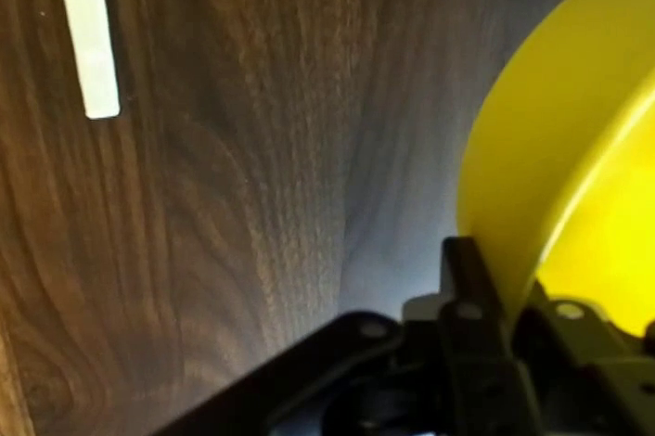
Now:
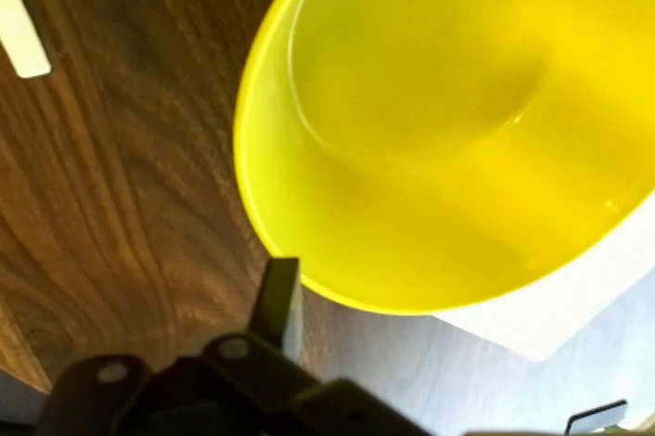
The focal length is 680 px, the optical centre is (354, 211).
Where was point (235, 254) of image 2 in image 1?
[252, 309]
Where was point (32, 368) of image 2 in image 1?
[24, 432]
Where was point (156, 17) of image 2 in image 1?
[227, 69]
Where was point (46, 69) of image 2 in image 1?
[115, 110]
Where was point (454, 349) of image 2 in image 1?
hidden
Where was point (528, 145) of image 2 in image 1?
hidden
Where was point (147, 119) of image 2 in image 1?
[198, 167]
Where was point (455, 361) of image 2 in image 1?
hidden
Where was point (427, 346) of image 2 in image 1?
hidden
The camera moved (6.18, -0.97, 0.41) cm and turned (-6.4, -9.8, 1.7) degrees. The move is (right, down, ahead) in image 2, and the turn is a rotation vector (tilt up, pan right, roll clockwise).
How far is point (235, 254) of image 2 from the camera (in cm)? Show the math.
In image 1: (252, 309)
Lens distortion: small
Without the rotation = (252, 309) rotated by (6.4, 9.8, -1.7) degrees = (371, 233)
Parallax in x = 371 - 235 = 136 px
Pixels from centre = 371 - 354 = 17 px
Depth = (focal length × move right - pixels from centre × move ahead) / parallax = (680 × 6.18 - 17 × 0.41) / 136 = (4202.4 - 6.97) / 136 = 4195.43 / 136 = 30.8 cm
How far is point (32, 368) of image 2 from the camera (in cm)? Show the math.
In image 1: (24, 432)
Lens distortion: small
Without the rotation = (24, 432) rotated by (6.4, 9.8, -1.7) degrees = (170, 347)
Parallax in x = 170 - 32 = 138 px
Pixels from centre = 170 - 354 = -184 px
Depth = (focal length × move right - pixels from centre × move ahead) / parallax = (680 × 6.18 - (-184) × 0.41) / 138 = (4202.4 - (-75.44)) / 138 = 4277.84 / 138 = 31.0 cm
